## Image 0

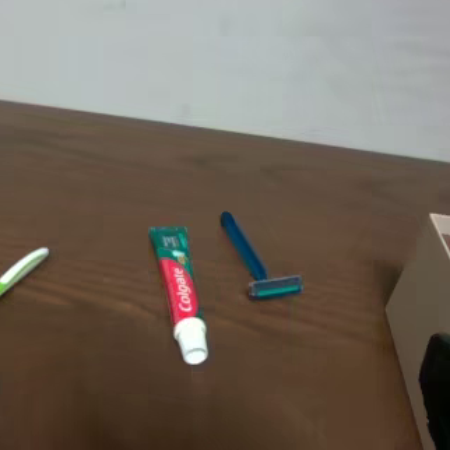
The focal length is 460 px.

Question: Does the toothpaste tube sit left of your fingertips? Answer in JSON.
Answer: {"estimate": true}

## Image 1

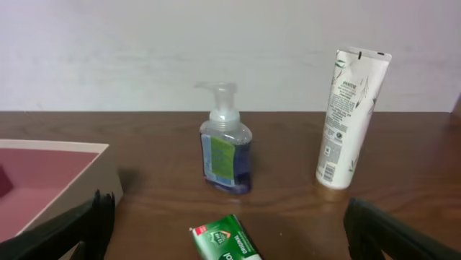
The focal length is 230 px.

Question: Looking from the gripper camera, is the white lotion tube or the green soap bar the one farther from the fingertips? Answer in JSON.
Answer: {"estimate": "white lotion tube"}

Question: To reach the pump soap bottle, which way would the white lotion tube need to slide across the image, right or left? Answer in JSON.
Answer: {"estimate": "left"}

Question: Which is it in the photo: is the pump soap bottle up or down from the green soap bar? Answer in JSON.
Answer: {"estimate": "up"}

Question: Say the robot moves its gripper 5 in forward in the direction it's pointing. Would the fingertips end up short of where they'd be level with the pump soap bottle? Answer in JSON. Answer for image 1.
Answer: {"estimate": true}

